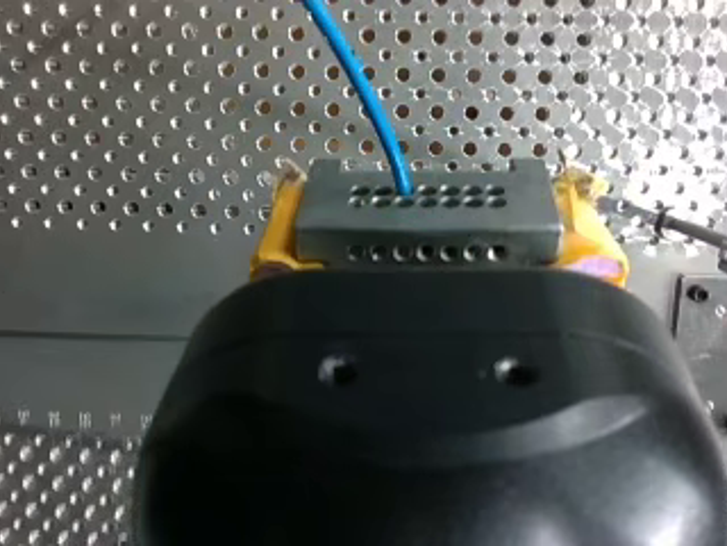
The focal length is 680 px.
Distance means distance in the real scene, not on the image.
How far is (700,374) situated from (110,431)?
373mm

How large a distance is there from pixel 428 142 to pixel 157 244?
6.84 inches

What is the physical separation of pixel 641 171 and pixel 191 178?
0.263 m

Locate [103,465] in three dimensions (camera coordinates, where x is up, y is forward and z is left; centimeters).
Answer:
(-12.5, 45.3, 16.8)

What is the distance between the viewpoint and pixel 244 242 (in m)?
0.414

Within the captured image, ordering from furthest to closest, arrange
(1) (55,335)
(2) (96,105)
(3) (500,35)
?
(1) (55,335), (2) (96,105), (3) (500,35)

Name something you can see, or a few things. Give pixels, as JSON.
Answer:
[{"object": "dark connector", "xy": [430, 199]}, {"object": "blue cable", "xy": [362, 78]}]

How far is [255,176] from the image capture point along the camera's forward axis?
40.6 cm

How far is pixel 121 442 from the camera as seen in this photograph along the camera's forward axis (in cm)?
44.9

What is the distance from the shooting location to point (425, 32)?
15.00 inches

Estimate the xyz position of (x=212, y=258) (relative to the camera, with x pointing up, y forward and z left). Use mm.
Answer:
(9, 419, 91)

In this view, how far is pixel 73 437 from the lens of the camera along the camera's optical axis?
1.482 ft

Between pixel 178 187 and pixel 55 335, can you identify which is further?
pixel 55 335

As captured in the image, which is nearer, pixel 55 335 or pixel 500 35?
pixel 500 35

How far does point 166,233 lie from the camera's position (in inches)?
16.45

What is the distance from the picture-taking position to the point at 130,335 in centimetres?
43.4

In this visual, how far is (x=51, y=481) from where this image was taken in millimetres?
459

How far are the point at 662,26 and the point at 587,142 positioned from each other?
73mm
